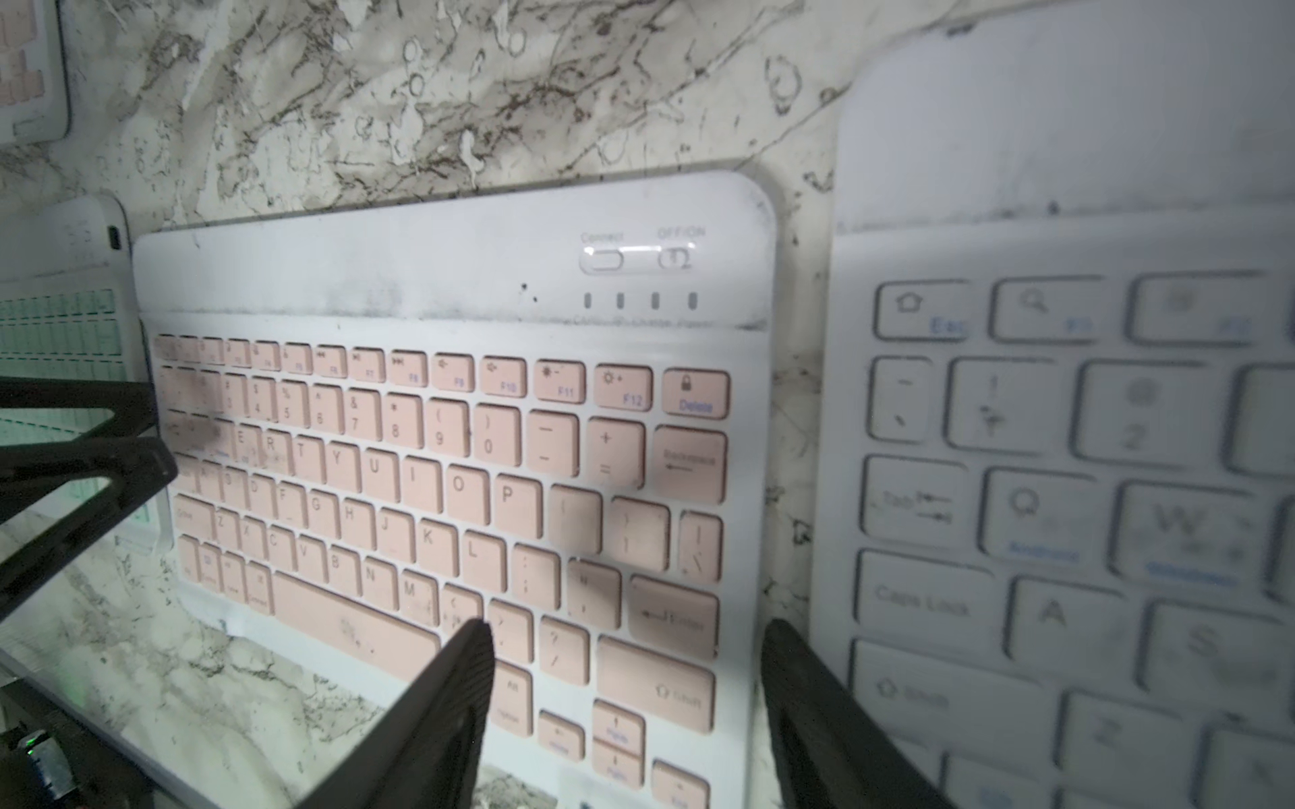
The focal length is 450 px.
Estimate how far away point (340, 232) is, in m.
0.137
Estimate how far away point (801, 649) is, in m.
0.083
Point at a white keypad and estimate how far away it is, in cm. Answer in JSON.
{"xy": [1005, 414], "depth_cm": 7.8}
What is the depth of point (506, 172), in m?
0.113
